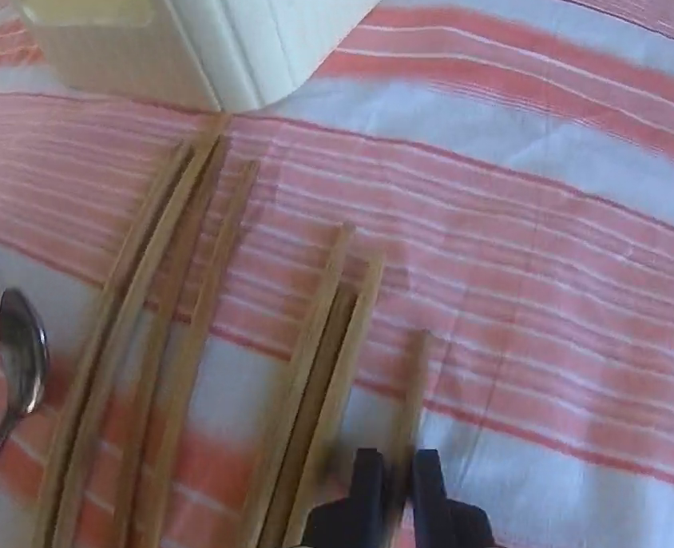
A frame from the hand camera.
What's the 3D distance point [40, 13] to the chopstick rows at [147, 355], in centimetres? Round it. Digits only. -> 17
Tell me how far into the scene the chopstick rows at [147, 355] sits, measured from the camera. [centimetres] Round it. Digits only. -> 14
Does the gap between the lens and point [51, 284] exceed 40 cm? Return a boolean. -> false
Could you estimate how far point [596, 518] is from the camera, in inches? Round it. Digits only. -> 4
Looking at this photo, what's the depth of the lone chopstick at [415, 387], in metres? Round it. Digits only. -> 0.13
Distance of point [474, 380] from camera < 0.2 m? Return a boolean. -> true
